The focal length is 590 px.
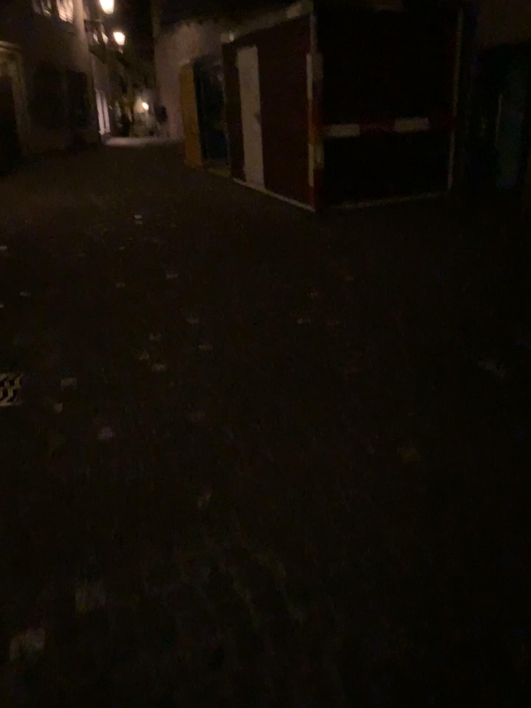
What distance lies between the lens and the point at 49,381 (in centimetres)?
331

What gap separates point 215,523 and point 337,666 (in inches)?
26.9

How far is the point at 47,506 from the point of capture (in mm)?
2238

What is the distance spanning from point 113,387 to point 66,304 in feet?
5.69

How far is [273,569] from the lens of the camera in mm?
1865

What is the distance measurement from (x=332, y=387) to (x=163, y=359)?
1064mm

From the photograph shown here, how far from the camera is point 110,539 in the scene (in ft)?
6.68

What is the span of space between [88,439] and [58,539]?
2.25ft

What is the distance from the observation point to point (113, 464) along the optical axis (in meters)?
2.48

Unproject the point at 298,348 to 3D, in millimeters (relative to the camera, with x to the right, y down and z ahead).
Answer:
(203, 13, 3492)

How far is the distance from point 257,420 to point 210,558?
2.97 feet

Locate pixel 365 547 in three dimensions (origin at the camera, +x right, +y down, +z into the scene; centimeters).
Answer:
(33, 66, 193)

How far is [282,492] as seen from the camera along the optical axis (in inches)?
87.8

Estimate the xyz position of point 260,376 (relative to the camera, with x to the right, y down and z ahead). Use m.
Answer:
(-0.02, 0.16, 3.18)

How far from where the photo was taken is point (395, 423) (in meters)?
2.64

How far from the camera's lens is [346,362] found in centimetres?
327

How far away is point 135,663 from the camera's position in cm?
158
